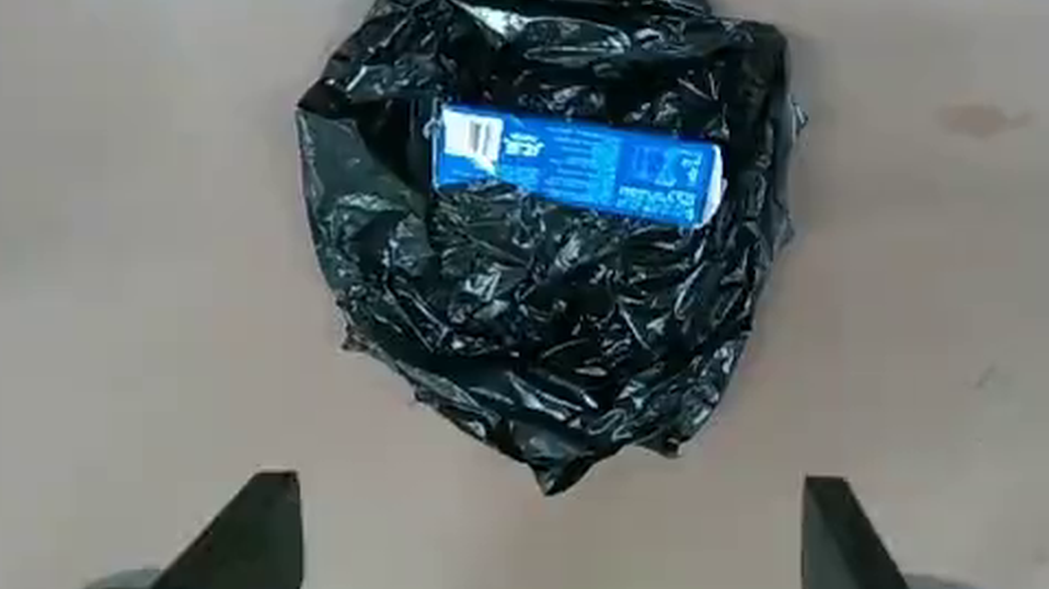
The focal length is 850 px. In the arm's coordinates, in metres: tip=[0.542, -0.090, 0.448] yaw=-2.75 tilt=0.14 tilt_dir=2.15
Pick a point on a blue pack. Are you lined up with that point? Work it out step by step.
Blue pack: at (579, 163)
Going straight down, the gripper lands at: (582, 129)
Error right in the image ≈ -0.002 m
Error up in the image ≈ -0.022 m
Image right, in the arm's axes = (cos(yaw), sin(yaw)) = (cos(-2.75), sin(-2.75)) = (-0.924, -0.382)
Image up, in the arm's axes = (-sin(yaw), cos(yaw)) = (0.382, -0.924)
Move = error right × image right + error up × image up = -0.002 × (-0.924, -0.382) + (-0.022) × (0.382, -0.924) = (-0.007, 0.021) m
New position = tip + move = (0.542, -0.090) + (-0.007, 0.021) = (0.535, -0.069) m
Distance to move = √((-0.007)² + 0.021²) = 0.022 m
Lined up (within 0.02 m)? 0.022 ≥ 0.02, so no
